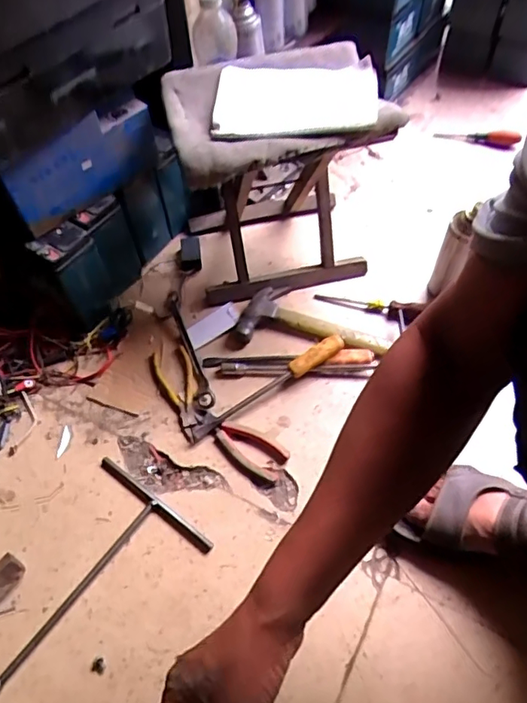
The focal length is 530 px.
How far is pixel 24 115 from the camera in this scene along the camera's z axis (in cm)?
63.6

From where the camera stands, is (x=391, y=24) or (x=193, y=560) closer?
(x=193, y=560)

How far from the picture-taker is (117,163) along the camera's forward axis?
0.791 metres

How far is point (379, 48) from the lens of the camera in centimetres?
113.0

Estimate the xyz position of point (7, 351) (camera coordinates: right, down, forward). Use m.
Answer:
(-0.396, -0.001, 0.821)

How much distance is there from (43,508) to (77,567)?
0.333 ft

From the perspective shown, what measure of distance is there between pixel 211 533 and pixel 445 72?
125.4 cm

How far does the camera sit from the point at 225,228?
3.298ft

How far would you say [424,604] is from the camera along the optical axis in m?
0.641

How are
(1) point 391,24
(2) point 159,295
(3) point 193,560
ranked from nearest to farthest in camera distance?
(3) point 193,560 < (2) point 159,295 < (1) point 391,24

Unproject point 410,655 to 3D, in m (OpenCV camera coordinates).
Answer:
(0.168, 0.346, 0.605)

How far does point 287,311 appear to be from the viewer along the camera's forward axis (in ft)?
2.848

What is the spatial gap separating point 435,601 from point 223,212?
0.735 m

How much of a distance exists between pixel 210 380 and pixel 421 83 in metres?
1.018

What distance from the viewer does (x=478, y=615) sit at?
24.97 inches

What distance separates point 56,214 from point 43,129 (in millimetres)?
117

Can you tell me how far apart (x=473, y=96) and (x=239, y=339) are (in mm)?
940

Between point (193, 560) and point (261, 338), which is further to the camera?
point (261, 338)

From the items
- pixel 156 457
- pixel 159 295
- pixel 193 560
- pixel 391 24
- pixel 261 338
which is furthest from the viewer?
pixel 391 24

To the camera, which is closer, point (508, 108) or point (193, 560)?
point (193, 560)

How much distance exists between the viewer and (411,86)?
1.322 metres

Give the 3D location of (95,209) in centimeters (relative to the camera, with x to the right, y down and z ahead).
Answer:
(-24.8, -21.0, 78.6)

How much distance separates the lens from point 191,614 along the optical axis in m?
0.627
